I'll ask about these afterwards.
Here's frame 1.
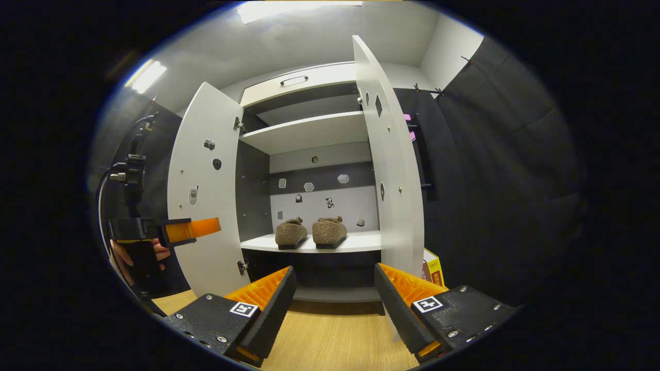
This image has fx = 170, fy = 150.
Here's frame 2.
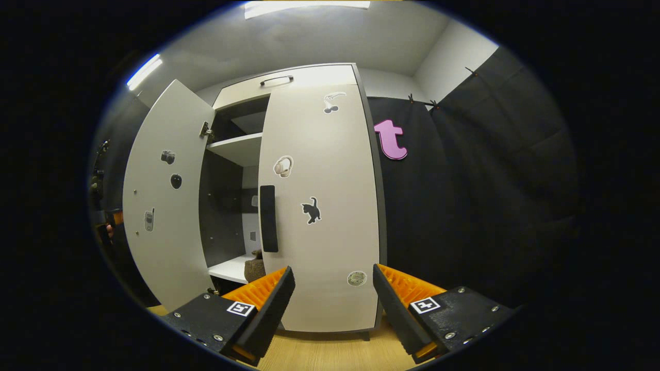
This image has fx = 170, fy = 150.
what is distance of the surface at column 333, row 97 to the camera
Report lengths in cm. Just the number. 37.8
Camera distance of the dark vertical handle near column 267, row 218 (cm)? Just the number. 29.5
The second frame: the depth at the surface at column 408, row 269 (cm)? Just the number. 67.0
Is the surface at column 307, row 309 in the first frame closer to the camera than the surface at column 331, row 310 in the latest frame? Nope
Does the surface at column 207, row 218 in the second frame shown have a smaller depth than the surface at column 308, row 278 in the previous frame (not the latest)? Yep
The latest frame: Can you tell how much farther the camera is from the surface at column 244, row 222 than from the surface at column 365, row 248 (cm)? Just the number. 37.5
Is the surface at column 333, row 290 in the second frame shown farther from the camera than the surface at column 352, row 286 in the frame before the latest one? Nope
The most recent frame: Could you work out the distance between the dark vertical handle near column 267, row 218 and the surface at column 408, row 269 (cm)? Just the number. 74.3
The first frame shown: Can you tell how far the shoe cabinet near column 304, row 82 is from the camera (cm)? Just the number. 47.6
